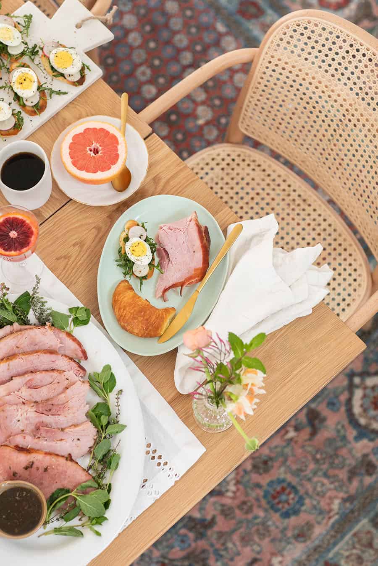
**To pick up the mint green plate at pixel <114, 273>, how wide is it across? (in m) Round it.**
roughly 0.2 m

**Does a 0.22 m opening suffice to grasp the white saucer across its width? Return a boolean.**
true

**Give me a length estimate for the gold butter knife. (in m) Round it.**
roughly 0.2 m

